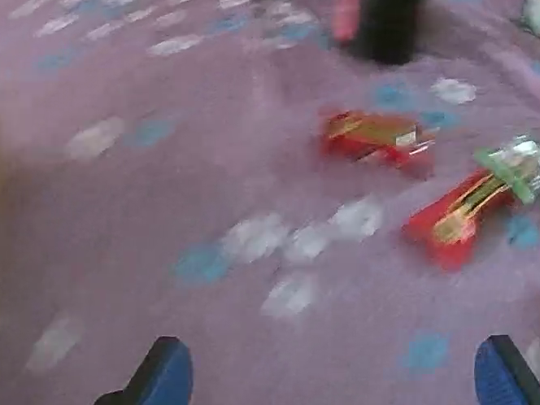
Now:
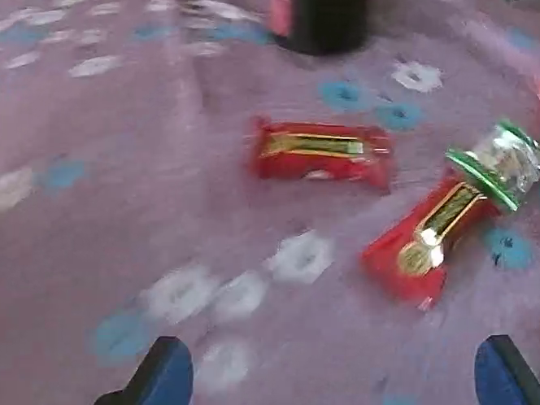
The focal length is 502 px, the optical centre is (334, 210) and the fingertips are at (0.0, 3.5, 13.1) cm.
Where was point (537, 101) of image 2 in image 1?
out of view
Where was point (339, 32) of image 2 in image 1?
[393, 46]
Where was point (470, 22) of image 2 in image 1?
[502, 50]
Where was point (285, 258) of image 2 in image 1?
[344, 218]
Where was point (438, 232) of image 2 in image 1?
[466, 213]
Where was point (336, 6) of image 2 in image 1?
[391, 23]
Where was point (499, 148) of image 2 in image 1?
[519, 153]
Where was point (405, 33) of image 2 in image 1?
[447, 53]
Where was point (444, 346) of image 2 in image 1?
[468, 302]
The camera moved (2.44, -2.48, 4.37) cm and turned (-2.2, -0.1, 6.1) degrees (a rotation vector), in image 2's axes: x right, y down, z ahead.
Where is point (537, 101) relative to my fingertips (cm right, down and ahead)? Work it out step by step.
Same point in image 1: out of view, so can't triangulate
Depth: about 27.4 cm
Right of the camera: about 12.0 cm
Down from the camera: about -6.5 cm
Offset = (right, down, depth) - fingertips = (12.0, -6.5, 27.4) - (0.0, 3.5, 13.1) = (12.0, -10.0, 14.3) cm
Between the fingers? no
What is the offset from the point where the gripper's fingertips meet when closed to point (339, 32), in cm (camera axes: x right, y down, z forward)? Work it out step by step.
Same point in image 1: (393, 46)
Lens distortion: small
Corrected for the turn = (393, 46) rotated by (2.2, 0.1, -6.1) degrees = (376, 19)
Disparity in x = 376 - 339 = 37 px
Pixels from centre = 376 - 334 = 42 px
Depth = (focal length * move right - pixels from centre * move ahead) / disparity = (502 * 2.44 - 42 * 4.37) / 37 = (1224.88 - 183.54) / 37 = 1041.34 / 37 = 28.1 cm
Right of the camera: about 0.3 cm
Down from the camera: about -10.4 cm
Offset = (right, down, depth) - fingertips = (0.3, -10.4, 28.1) - (0.0, 3.5, 13.1) = (0.3, -13.9, 15.0) cm
Between the fingers? no
